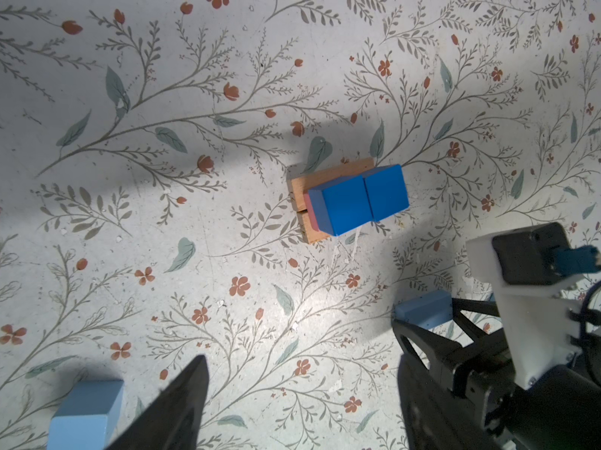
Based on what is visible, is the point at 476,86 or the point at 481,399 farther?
the point at 476,86

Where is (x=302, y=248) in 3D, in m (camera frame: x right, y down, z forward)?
(0.002, 0.019, 0.222)

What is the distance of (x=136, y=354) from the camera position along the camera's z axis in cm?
19.1

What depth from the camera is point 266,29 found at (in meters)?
0.191

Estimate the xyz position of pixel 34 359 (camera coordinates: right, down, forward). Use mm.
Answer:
(-180, 85, 173)

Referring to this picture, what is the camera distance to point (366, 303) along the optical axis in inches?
9.81

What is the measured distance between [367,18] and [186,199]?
205mm

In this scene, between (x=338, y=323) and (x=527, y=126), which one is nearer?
(x=338, y=323)

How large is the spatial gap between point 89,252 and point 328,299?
18.6 centimetres

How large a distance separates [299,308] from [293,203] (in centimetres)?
8.8

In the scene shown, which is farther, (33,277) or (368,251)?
(368,251)

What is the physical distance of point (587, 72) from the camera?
12.06 inches

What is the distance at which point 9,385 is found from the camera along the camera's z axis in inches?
6.70

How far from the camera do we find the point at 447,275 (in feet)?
0.910

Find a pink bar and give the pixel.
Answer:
(310,212)

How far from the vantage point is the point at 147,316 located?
0.190m

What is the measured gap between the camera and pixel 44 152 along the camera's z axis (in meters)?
0.161

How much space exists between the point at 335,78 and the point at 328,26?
1.47 inches
